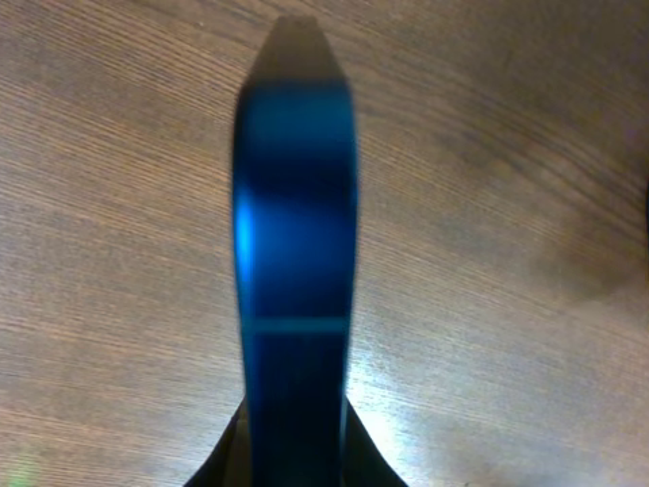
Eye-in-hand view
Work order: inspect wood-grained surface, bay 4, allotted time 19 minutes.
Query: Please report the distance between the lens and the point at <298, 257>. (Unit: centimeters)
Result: Approx. 4.7 cm
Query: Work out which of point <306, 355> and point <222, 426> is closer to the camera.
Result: Point <306, 355>
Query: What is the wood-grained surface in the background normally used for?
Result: Supporting objects placed on it
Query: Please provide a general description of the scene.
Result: A glossy blue, elongated object occupies the centre of the view, with a lighter line across it and a brownish, tapered far end. Behind it is a brown wood-grained surface with a bright reflection near the bottom. Dark angular shapes, probably parts of the gripper, flank the object at the lower edge.
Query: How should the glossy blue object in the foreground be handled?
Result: It should be held gently but securely, as its smooth surface may be slippery or easily scratched.
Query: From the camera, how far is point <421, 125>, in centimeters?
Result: Approx. 24.6 cm
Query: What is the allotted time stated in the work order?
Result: 19 minutes
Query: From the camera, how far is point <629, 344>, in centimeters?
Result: Approx. 36.4 cm
